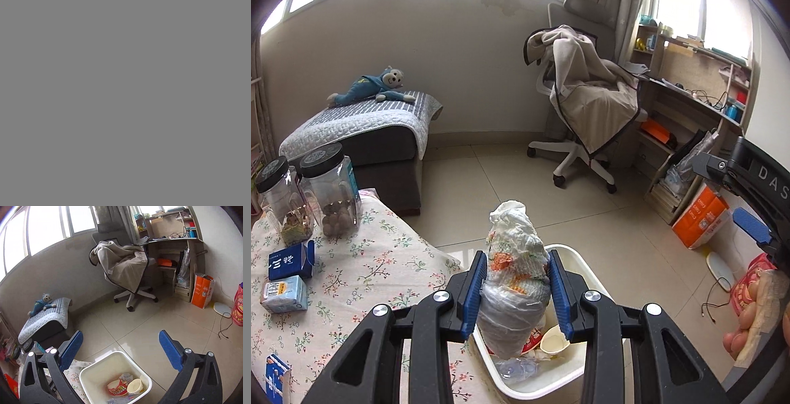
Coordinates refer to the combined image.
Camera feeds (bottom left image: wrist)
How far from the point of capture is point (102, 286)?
1.33 metres

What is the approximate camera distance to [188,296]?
873 mm

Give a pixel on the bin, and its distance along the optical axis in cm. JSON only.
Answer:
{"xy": [85, 373], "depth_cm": 29.5}

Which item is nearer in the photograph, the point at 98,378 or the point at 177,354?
the point at 177,354

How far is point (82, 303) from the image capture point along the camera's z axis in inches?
49.04

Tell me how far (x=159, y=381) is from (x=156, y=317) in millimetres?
589

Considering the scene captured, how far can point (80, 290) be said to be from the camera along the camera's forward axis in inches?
46.34

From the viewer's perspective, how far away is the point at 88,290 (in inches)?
48.51

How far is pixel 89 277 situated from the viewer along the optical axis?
1.19m

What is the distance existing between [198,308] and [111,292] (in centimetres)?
121.8

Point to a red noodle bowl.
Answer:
[118, 387]

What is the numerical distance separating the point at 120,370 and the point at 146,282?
1.27 metres

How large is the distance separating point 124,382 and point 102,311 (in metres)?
0.92

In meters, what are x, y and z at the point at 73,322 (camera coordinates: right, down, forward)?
(-0.630, 0.227, 1.108)

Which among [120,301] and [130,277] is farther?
[120,301]

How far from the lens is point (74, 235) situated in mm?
858

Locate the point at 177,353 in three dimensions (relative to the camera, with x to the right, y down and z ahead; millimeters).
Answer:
(49, 43, 65)

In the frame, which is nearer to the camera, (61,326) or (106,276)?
(61,326)

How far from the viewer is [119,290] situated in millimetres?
1479

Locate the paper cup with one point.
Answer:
[135,386]
